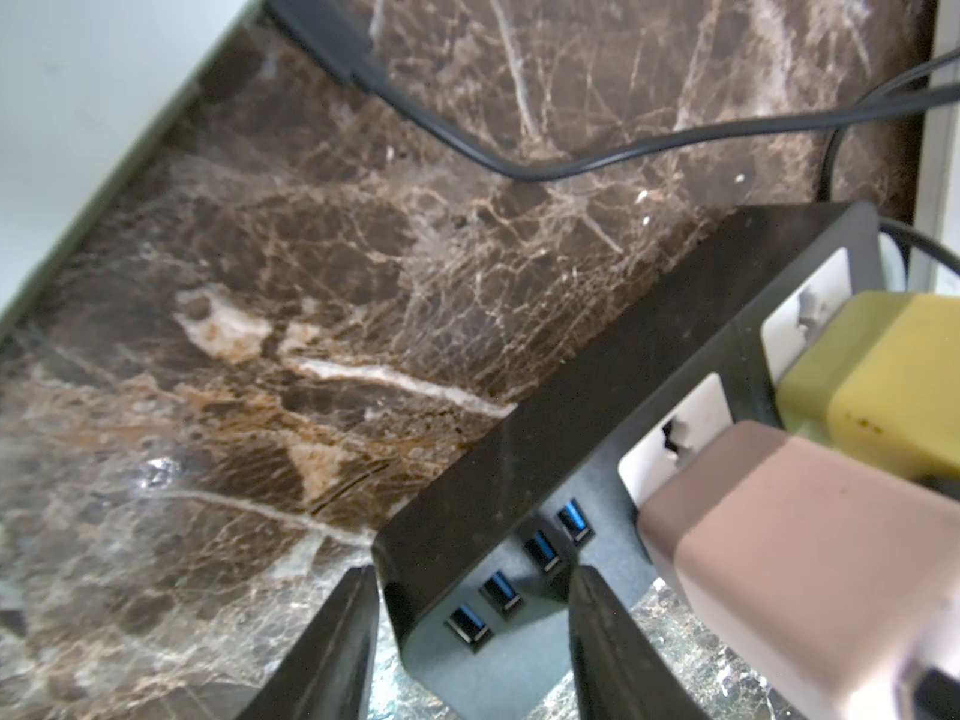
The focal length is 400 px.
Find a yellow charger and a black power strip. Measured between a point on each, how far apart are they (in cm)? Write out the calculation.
Yellow charger: at (920, 383), depth: about 8.7 cm
Black power strip: at (528, 508), depth: about 8.7 cm
Offset in the image plane: about 8.8 cm
Depth offset = 8.7 - 8.7 = 0.0 cm
Total distance = sqrt(offset in the image plane^2 + depth offset^2) = sqrt(8.8^2 + 0.0^2) = 8.8 cm
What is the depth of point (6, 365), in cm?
7.1
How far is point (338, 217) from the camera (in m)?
0.086
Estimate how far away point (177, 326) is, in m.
0.079
